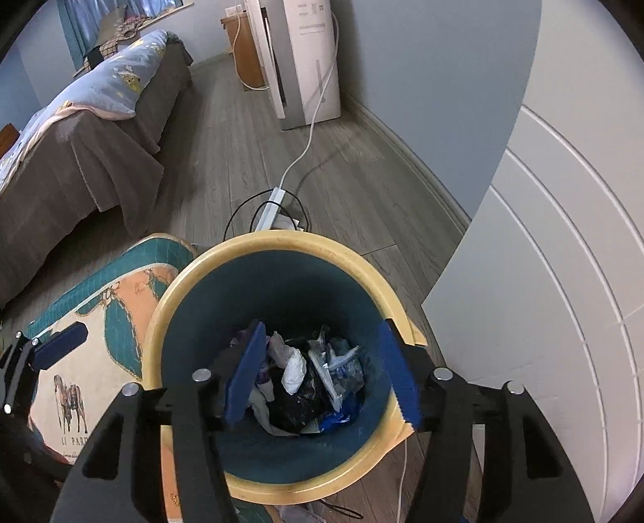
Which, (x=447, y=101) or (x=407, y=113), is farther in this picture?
(x=407, y=113)

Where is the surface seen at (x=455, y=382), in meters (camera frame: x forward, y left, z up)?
(0.070, -0.045, -0.040)

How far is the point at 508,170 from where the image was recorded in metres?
0.165

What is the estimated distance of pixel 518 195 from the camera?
0.534 ft

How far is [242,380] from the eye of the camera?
0.080 m

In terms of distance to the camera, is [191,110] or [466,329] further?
[191,110]

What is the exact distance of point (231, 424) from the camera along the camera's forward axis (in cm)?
5.9

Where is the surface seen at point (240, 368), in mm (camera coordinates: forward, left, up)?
(82, 29, -38)

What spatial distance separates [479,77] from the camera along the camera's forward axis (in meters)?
0.278

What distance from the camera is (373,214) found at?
1.977ft

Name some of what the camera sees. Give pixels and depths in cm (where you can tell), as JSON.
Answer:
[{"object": "patterned rug", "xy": [86, 366]}, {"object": "power strip", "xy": [272, 205], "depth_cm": 54.6}, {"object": "silvery wrapper", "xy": [326, 370], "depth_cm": 32.5}, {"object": "bin", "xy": [169, 300], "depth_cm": 23.2}]

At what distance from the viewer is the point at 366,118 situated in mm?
761

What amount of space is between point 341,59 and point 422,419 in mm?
1044

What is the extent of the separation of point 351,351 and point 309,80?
0.833 metres

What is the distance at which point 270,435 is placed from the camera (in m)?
0.307

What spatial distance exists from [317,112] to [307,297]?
779 mm

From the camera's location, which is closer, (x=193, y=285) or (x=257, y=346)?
(x=257, y=346)

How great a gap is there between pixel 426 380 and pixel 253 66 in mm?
1570
